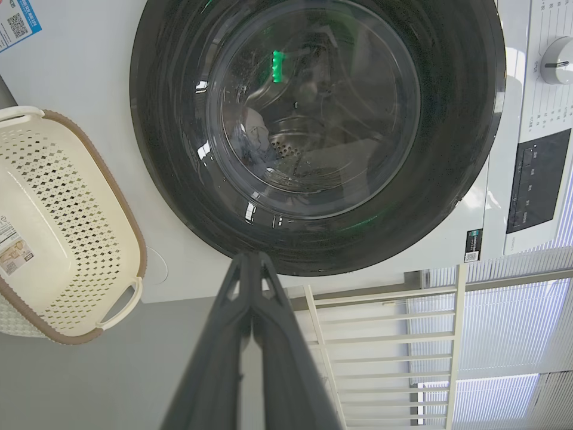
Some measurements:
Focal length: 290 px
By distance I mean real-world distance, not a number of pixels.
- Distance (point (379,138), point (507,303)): 169.9 cm
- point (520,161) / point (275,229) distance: 36.4 cm
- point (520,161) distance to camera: 43.3 cm
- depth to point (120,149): 43.8 cm
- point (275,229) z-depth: 47.3 cm
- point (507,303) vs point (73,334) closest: Point (73,334)
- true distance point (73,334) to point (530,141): 66.9 cm
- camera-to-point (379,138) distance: 43.0 cm
